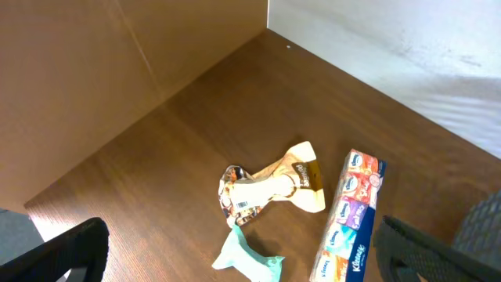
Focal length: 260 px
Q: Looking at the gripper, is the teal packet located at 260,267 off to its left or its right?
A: Right
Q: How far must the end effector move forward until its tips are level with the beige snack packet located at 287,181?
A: 359 mm
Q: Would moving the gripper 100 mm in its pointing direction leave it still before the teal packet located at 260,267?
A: Yes
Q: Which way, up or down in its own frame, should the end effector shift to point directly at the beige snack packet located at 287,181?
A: Down
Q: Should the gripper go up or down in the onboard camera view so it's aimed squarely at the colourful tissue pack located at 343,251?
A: Down
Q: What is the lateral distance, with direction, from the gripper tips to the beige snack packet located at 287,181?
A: Right: 74 mm
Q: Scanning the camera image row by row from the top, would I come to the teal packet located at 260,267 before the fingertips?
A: No
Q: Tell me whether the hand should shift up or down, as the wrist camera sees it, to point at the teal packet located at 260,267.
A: Down
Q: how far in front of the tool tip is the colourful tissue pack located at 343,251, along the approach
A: 236 mm
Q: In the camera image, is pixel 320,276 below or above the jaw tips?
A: Below
